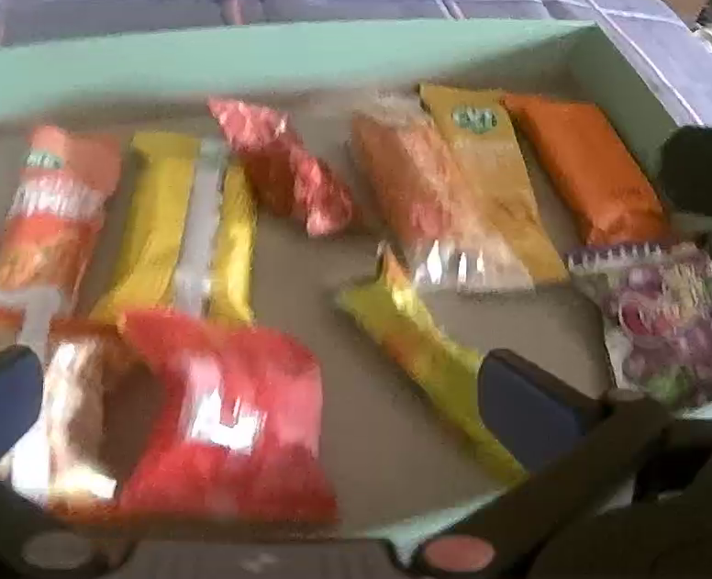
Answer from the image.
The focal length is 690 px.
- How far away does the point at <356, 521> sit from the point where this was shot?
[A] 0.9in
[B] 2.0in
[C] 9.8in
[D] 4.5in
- [C] 9.8in
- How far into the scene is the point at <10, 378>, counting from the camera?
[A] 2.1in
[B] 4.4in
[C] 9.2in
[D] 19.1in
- [B] 4.4in
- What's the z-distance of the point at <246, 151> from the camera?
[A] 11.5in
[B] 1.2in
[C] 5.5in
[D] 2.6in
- [A] 11.5in
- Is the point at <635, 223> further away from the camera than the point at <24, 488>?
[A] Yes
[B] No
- [A] Yes
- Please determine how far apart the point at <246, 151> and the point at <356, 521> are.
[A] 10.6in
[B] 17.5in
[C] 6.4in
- [C] 6.4in
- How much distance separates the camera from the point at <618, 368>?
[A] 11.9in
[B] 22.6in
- [A] 11.9in
